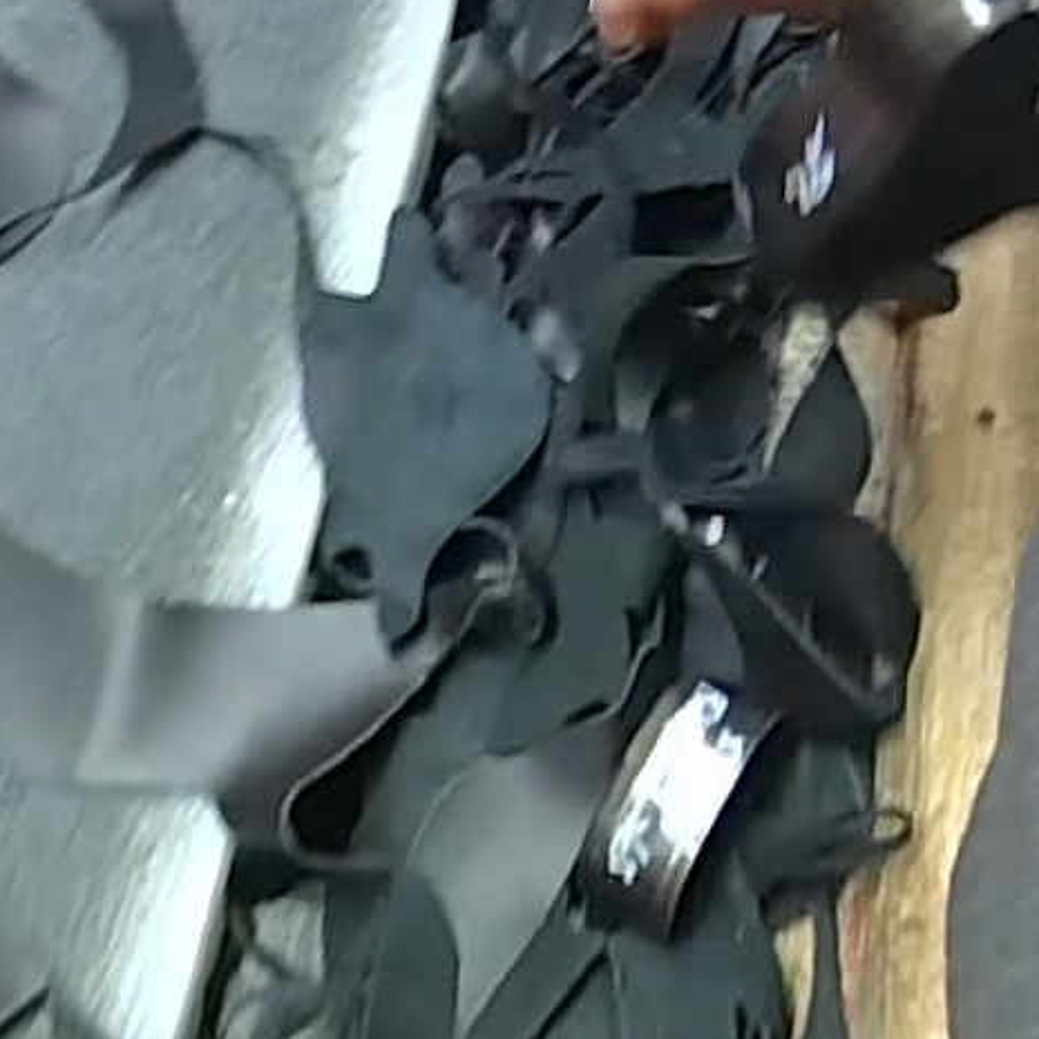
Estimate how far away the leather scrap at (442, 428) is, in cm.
49.2
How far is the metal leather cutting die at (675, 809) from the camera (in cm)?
42.6
